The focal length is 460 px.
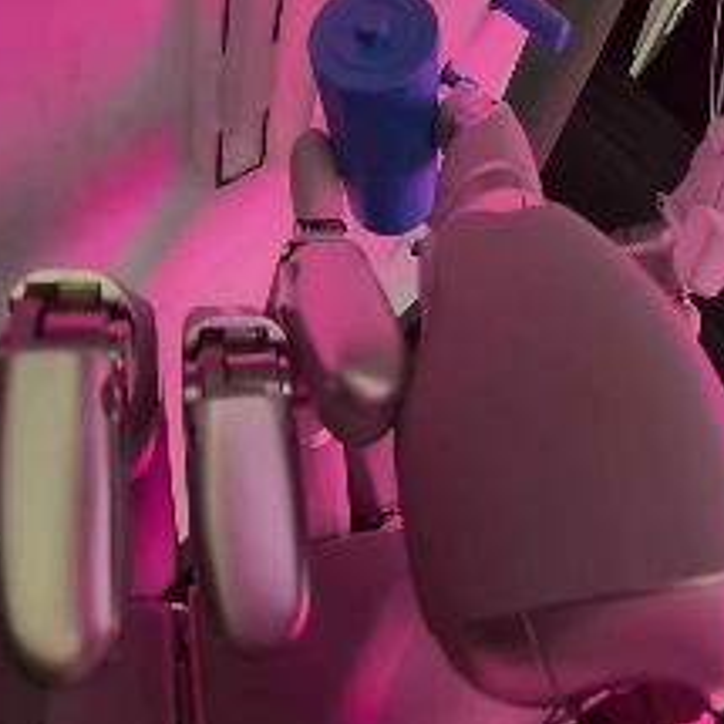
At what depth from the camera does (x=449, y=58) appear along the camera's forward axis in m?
0.20

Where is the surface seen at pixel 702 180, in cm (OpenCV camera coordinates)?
(27.9, -11.1, 29.0)

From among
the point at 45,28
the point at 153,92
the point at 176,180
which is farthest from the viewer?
the point at 176,180

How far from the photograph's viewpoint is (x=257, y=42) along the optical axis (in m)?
0.11

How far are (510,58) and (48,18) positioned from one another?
28.8 cm

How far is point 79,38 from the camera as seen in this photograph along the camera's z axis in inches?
3.17

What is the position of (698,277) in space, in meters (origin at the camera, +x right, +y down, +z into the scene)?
(0.255, -0.043, 0.281)

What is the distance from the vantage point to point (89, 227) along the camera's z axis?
116 mm

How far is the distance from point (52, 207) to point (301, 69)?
0.256ft

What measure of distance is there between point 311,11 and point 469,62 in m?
0.15

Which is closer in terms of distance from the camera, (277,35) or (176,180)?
(277,35)

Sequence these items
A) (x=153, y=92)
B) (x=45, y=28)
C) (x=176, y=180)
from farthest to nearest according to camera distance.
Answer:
(x=176, y=180) → (x=153, y=92) → (x=45, y=28)

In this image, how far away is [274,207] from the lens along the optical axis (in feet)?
0.60

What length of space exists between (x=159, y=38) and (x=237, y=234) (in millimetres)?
82

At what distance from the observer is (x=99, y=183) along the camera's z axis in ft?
0.36

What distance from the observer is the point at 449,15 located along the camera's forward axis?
178mm

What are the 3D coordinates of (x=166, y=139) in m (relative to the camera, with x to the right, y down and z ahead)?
(-0.058, -0.049, 0.119)

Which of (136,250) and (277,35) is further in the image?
(136,250)

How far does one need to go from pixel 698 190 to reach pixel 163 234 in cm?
38.4

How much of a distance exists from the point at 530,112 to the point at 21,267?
46.1 cm

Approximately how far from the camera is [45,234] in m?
0.10

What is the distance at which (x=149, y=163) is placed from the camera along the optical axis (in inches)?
4.71
